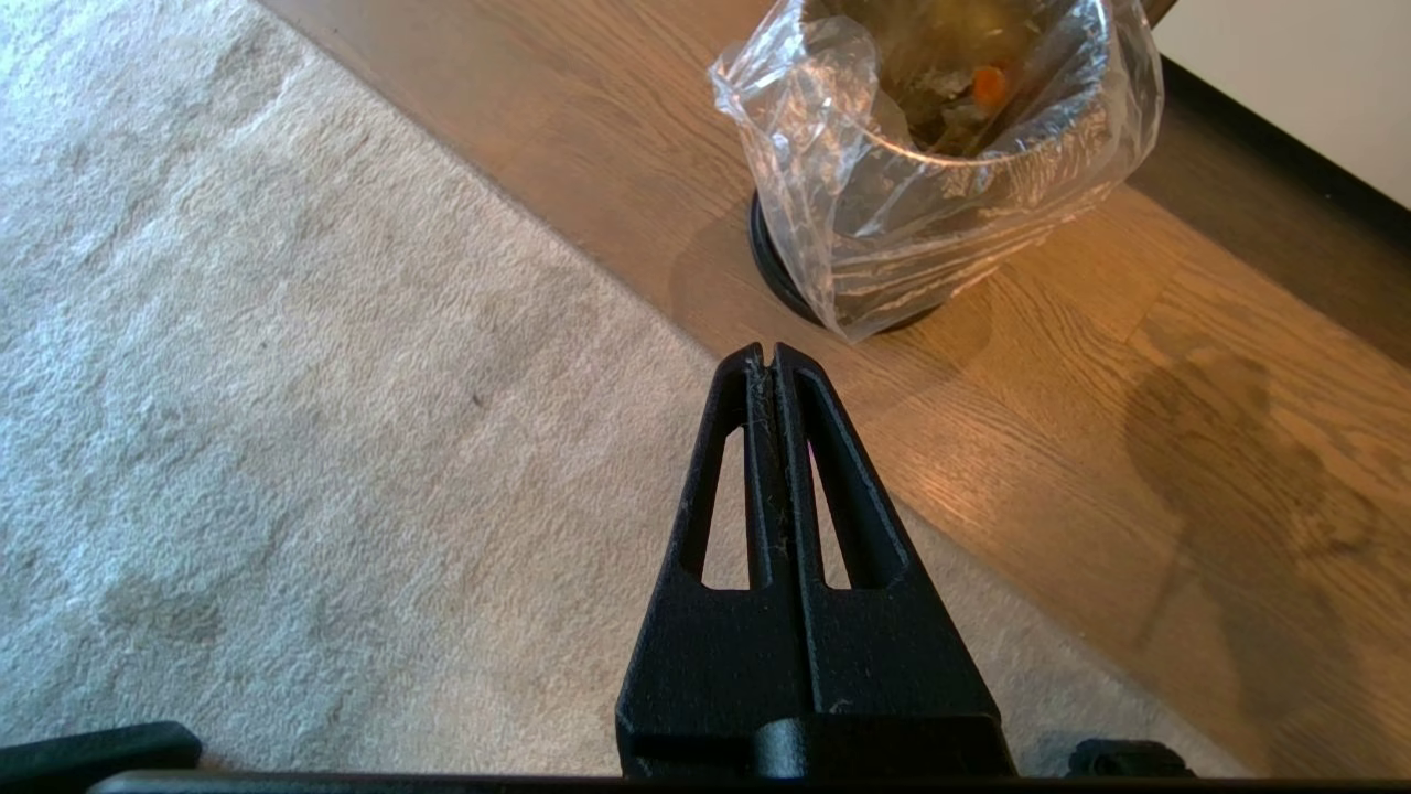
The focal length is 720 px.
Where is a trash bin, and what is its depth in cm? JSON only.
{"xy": [948, 119], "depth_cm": 62.9}
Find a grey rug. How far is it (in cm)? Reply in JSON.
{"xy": [349, 406], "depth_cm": 72.9}
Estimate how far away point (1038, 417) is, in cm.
72.4
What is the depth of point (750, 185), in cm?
77.5
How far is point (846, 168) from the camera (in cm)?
44.5
